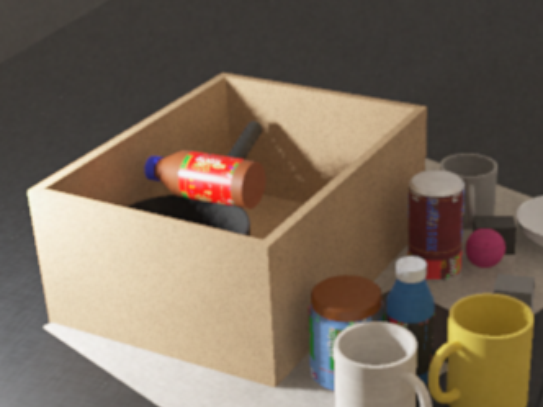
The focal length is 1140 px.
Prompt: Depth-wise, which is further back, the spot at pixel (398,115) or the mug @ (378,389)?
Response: The spot at pixel (398,115)

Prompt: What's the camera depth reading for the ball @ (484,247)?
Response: Approximately 1.37 metres

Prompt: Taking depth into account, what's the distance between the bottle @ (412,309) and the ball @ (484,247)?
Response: Approximately 0.26 metres

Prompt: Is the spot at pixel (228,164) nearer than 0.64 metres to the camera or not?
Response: No

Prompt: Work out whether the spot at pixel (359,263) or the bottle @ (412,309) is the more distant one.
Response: The spot at pixel (359,263)

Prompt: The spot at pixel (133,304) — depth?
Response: Approximately 1.25 metres

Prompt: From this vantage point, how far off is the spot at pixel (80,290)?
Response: Approximately 1.28 metres

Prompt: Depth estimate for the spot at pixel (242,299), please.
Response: Approximately 1.17 metres

